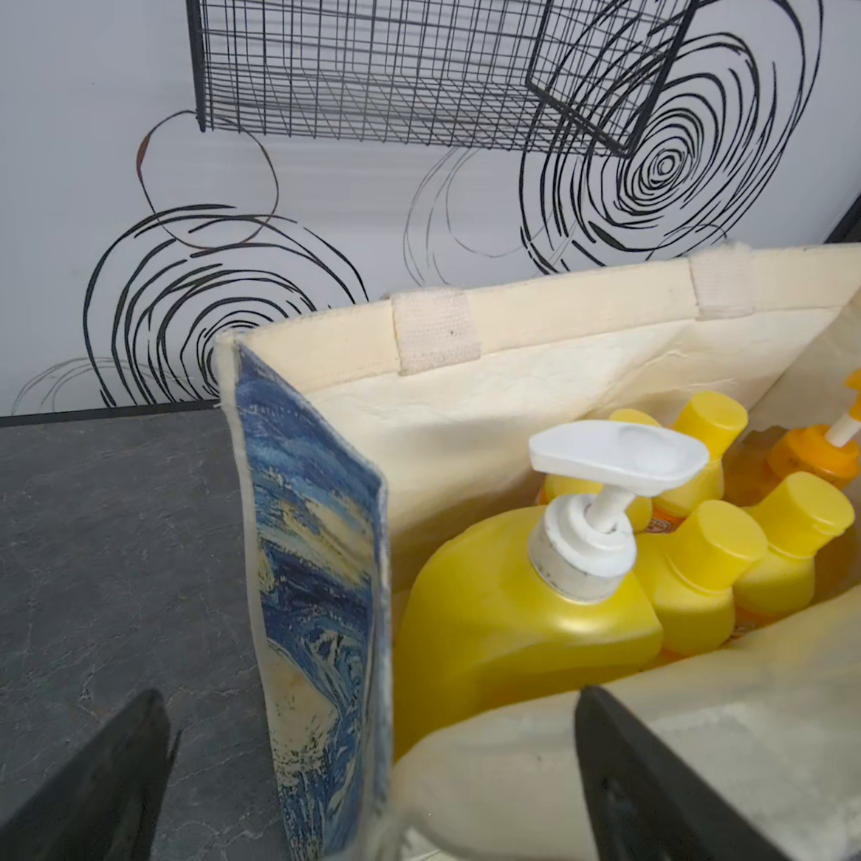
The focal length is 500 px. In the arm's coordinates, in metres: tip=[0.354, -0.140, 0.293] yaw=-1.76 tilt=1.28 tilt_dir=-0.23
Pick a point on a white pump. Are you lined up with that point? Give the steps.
White pump: pixel (585, 546)
Spot straight below the gripper: below the picture
Error right in the picture ≈ 0.083 m
Error up in the picture ≈ 0.066 m
Picture right, in the arm's axes = (cos(yaw), sin(yaw)) = (cos(-1.76), sin(-1.76)) = (-0.188, -0.982)
Picture up, in the arm's axes = (-sin(yaw), cos(yaw)) = (0.982, -0.188)
Move = error right × picture right + error up × picture up = 0.083 × (-0.188, -0.982) + 0.066 × (0.982, -0.188) = (0.049, -0.094) m
New position = tip + move = (0.354, -0.140) + (0.049, -0.094) = (0.403, -0.234) m
Distance to move = √(0.049² + (-0.094)²) = 0.106 m
Lined up (within 0.02 m)? 0.106 ≥ 0.02, so no
